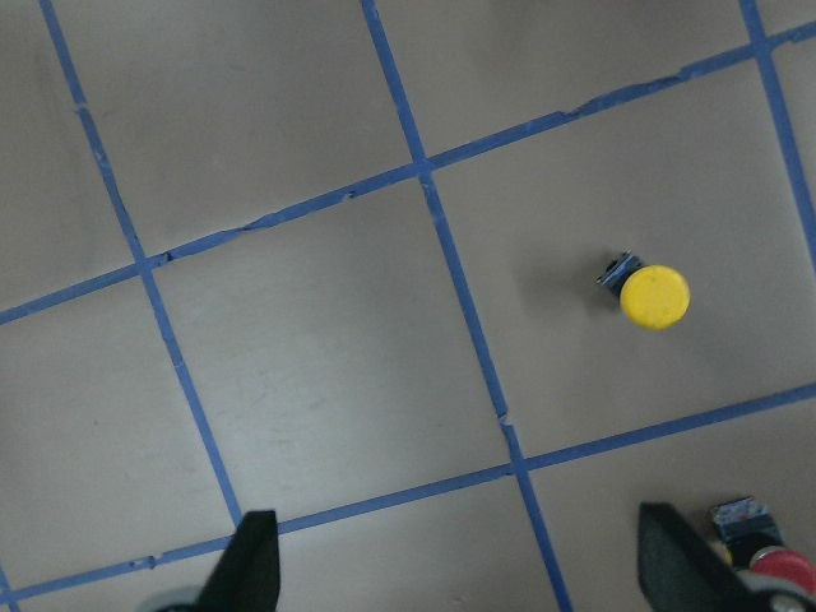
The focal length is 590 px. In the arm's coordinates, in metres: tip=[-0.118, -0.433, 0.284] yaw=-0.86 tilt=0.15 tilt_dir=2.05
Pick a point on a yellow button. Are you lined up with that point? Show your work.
Yellow button: at (655, 296)
Where the gripper would land: (484, 352)
Error right in the picture ≈ 0.102 m
Error up in the picture ≈ 0.045 m
Picture right, in the arm's axes = (cos(yaw), sin(yaw)) = (cos(-0.86), sin(-0.86)) = (0.652, -0.758)
Picture up, in the arm's axes = (-sin(yaw), cos(yaw)) = (0.758, 0.652)
Move = error right × picture right + error up × picture up = 0.102 × (0.652, -0.758) + 0.045 × (0.758, 0.652) = (0.101, -0.048) m
New position = tip + move = (-0.118, -0.433) + (0.101, -0.048) = (-0.017, -0.481) m
Distance to move = √(0.101² + (-0.048)²) = 0.112 m
Lined up (within 0.02 m)? 0.112 ≥ 0.02, so no
